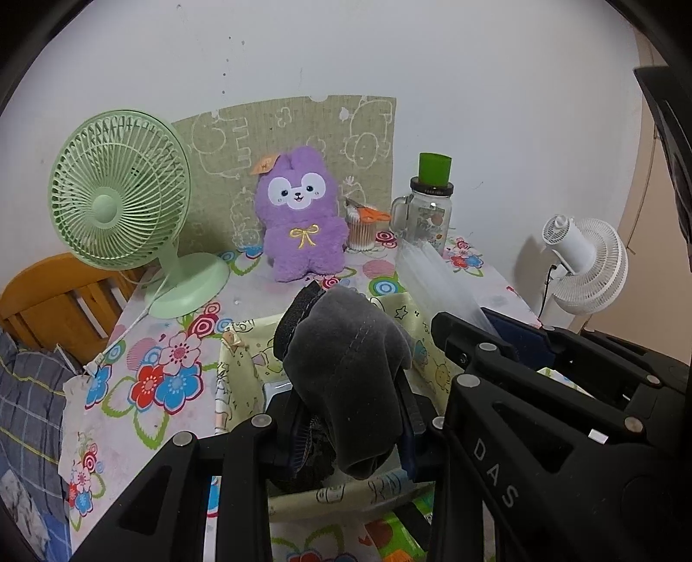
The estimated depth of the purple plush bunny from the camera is 15.2 inches.
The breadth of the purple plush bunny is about 4.8 inches.
